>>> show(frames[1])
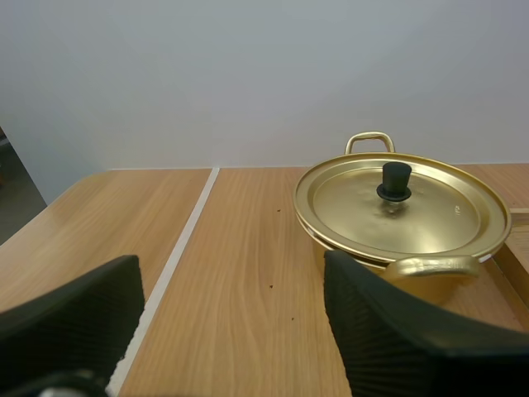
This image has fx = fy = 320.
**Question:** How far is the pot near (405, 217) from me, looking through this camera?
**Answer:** Around 25.0 cm.

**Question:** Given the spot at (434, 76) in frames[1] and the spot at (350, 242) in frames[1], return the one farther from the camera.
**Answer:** The spot at (434, 76) in frames[1] is further.

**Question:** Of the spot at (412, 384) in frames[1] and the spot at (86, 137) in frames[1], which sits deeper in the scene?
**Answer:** That's the spot at (86, 137) in frames[1].

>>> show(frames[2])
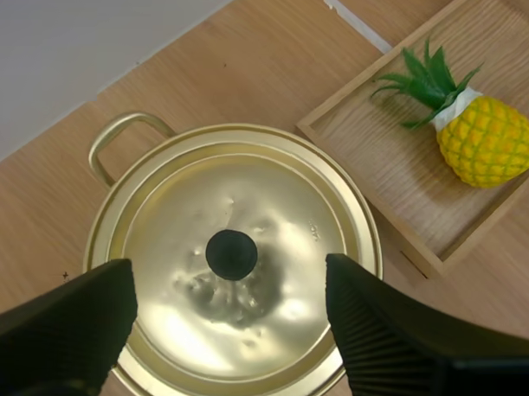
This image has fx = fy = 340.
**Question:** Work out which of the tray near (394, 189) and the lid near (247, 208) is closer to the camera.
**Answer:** The lid is in front.

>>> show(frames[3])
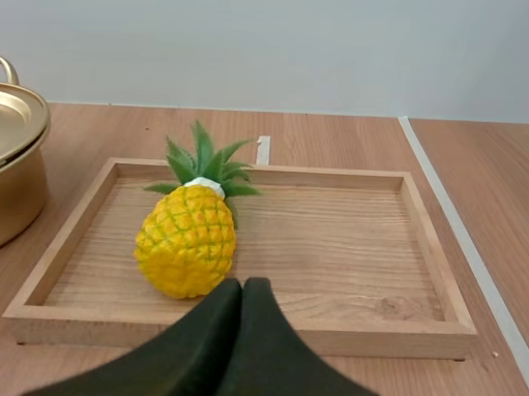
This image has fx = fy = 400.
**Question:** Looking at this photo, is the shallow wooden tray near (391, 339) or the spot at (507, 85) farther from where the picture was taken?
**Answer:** The spot at (507, 85) is the farther one.

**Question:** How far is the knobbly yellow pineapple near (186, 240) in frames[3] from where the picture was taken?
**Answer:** The camera is 22.0 cm from the knobbly yellow pineapple near (186, 240) in frames[3].

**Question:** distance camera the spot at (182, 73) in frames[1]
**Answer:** The camera is 43.6 cm from the spot at (182, 73) in frames[1].

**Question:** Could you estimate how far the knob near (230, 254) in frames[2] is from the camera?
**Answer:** 16.5 cm from the camera.

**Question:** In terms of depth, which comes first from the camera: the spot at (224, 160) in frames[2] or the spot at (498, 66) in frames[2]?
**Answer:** the spot at (224, 160) in frames[2]

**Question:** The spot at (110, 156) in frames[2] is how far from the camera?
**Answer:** 28.6 cm, roughly.

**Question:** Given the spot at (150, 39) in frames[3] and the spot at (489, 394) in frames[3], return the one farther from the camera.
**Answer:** My answer is the spot at (150, 39) in frames[3].

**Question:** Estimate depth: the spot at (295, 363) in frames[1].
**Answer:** It's 23.1 cm away.

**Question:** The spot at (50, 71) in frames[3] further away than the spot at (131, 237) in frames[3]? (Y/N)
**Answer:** Y

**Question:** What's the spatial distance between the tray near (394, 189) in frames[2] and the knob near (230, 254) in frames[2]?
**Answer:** I'd say 16.5 cm.

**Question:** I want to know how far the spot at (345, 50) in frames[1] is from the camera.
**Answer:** Roughly 40.0 cm from the viewpoint.

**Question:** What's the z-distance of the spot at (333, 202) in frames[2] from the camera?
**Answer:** I'd estimate 20.4 cm.

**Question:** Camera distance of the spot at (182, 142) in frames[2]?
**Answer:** The depth is 20.9 cm.

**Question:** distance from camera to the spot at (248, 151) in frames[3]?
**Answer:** The depth is 40.7 cm.

